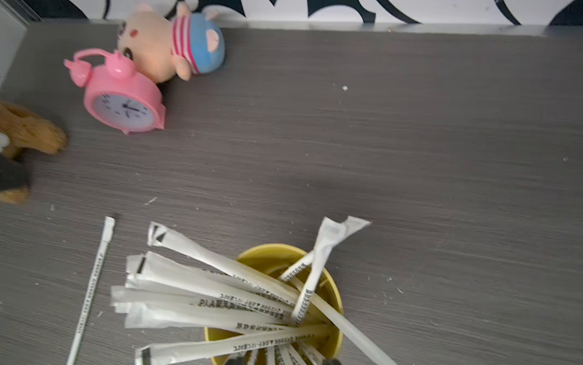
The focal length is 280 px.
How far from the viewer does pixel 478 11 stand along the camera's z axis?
1.482ft

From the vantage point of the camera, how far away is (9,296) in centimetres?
43.4

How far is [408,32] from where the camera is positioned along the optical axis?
482 mm

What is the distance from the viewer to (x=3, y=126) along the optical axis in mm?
443

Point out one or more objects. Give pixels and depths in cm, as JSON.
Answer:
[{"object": "pink alarm clock", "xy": [122, 97], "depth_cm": 41.9}, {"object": "pig plush", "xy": [169, 45], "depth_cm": 45.3}]

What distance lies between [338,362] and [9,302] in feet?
1.96

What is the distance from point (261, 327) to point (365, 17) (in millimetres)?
480

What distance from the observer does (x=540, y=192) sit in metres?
0.36

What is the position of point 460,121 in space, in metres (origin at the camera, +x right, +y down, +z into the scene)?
(0.240, -0.079, 0.415)

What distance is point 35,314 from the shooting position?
41.7 centimetres

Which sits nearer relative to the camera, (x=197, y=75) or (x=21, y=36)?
(x=197, y=75)

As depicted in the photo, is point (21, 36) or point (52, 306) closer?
point (52, 306)

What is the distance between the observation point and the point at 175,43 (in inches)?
17.84

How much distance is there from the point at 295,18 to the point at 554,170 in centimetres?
44.9

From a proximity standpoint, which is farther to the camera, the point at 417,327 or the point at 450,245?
the point at 450,245

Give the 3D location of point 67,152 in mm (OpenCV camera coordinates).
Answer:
(-409, -48, 513)

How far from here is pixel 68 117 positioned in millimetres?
541

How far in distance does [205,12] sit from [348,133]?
1.191 ft
